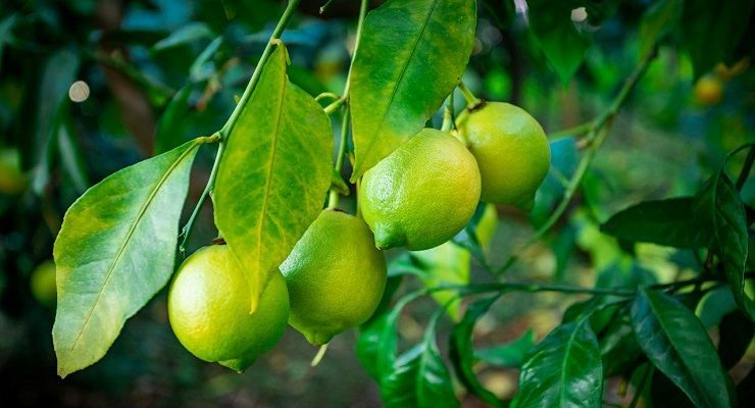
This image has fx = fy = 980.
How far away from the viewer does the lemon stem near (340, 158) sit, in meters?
0.505 meters
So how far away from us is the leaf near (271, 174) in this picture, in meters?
0.419 meters
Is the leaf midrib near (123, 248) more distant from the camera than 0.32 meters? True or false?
true
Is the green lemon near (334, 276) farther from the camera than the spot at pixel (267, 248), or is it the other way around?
the green lemon near (334, 276)
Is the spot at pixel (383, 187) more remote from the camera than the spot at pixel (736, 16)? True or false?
false
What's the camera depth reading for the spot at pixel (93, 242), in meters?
0.448 meters
